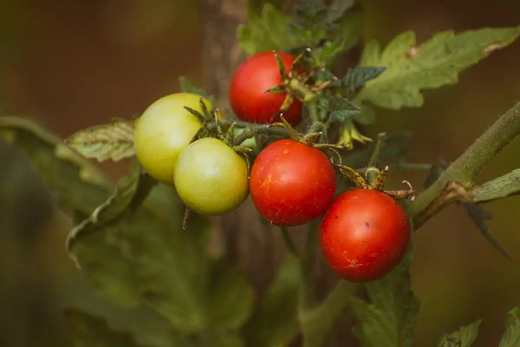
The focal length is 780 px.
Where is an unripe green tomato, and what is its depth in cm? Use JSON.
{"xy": [166, 133], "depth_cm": 25.2}
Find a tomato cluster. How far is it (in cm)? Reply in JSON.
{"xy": [271, 172], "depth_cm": 23.6}
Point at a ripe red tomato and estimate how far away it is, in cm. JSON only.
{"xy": [364, 234], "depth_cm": 23.9}
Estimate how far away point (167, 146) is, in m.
0.251
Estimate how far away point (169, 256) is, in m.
0.347
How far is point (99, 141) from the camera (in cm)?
27.8
